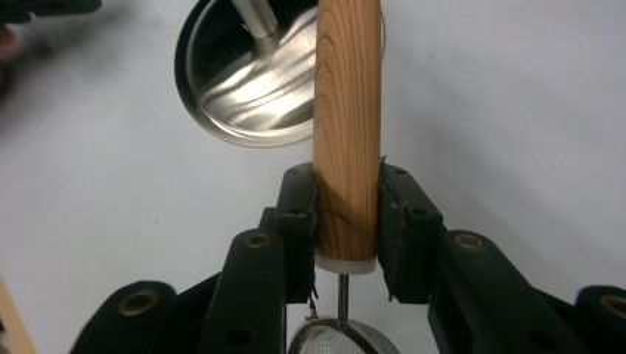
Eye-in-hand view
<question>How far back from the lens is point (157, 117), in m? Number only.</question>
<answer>0.227</answer>
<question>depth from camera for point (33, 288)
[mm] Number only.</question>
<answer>216</answer>
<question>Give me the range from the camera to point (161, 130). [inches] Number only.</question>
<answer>8.8</answer>
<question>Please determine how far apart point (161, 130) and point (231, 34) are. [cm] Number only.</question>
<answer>8.2</answer>
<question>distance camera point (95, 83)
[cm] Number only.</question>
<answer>24.5</answer>
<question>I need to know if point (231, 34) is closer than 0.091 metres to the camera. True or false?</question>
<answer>False</answer>
